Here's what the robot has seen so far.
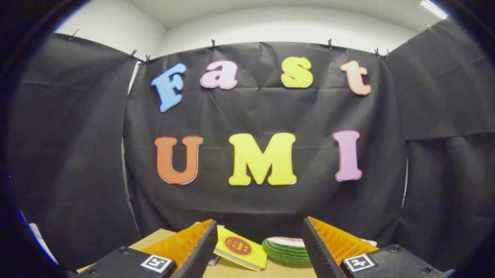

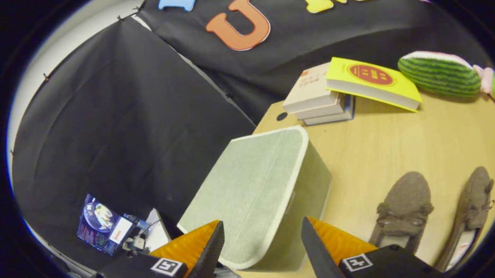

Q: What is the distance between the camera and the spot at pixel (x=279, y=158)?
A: roughly 0.245 m
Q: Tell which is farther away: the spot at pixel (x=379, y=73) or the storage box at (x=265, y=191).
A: the spot at pixel (x=379, y=73)
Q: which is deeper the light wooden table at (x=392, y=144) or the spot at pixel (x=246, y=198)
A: the light wooden table at (x=392, y=144)
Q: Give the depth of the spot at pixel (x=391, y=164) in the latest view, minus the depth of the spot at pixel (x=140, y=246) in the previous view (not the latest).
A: -0.338 m
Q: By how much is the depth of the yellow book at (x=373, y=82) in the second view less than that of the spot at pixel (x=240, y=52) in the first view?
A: 0.694 m
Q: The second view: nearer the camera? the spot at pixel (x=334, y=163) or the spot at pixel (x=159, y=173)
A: the spot at pixel (x=334, y=163)
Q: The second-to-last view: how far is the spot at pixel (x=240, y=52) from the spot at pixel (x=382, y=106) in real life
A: roughly 0.982 m
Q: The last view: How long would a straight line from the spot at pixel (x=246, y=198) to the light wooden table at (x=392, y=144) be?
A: roughly 0.334 m
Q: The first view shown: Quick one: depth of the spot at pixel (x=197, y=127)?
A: roughly 0.971 m
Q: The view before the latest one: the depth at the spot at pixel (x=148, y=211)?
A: roughly 0.925 m
